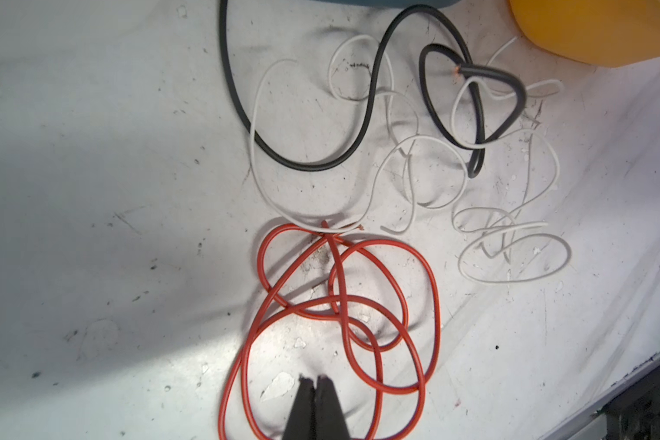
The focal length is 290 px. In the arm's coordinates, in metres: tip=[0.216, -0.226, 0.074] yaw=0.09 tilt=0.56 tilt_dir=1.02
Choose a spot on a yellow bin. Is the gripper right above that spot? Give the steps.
Yellow bin: at (605, 19)
Where the gripper would land: (275, 333)
Error right in the image ≈ 0.168 m
Error up in the image ≈ 0.153 m
Image right, in the arm's axes = (cos(yaw), sin(yaw)) = (cos(0.09), sin(0.09)) = (0.996, 0.090)
Image up, in the arm's axes = (-sin(yaw), cos(yaw)) = (-0.090, 0.996)
Move = error right · image right + error up · image up = 0.168 · (0.996, 0.090) + 0.153 · (-0.090, 0.996) = (0.154, 0.168) m
Goal = tip + move = (0.216, -0.226) + (0.154, 0.168) = (0.370, -0.058) m
Distance to move = √(0.154² + 0.168²) = 0.228 m
Lined up (within 0.02 m)? 0.228 ≥ 0.02, so no
